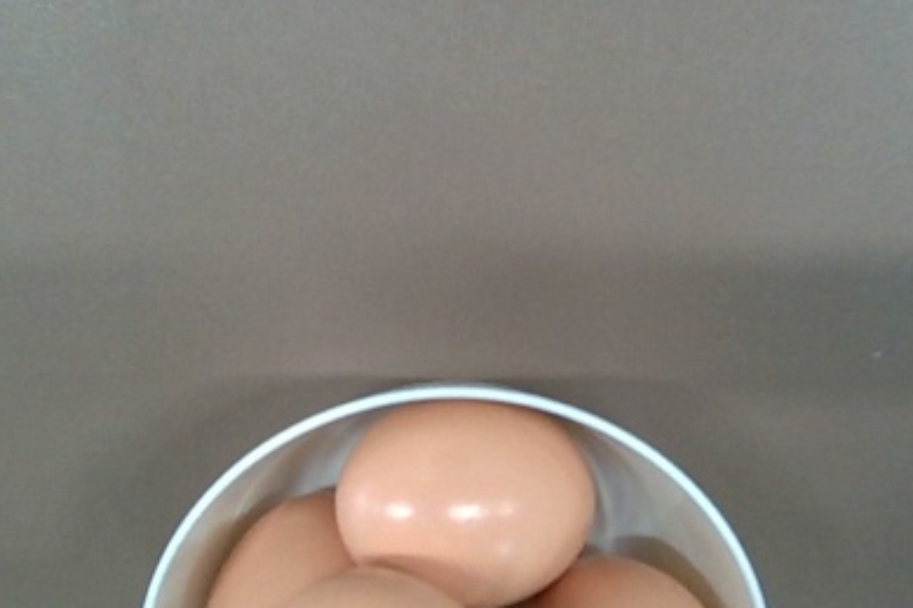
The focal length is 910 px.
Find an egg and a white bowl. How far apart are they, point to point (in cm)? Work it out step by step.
Egg: pixel (465, 496), depth ≈ 16.3 cm
White bowl: pixel (648, 498), depth ≈ 18.8 cm
Difference across the image ≈ 3.8 cm
Depth difference = 18.8 - 16.3 = 2.5 cm
Straight-line distance = sqrt(difference across the image^2 + depth difference^2) = sqrt(3.8^2 + 2.5^2) = 4.5 cm
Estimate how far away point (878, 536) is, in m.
0.210
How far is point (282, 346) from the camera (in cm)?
20.1
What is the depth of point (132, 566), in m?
0.214
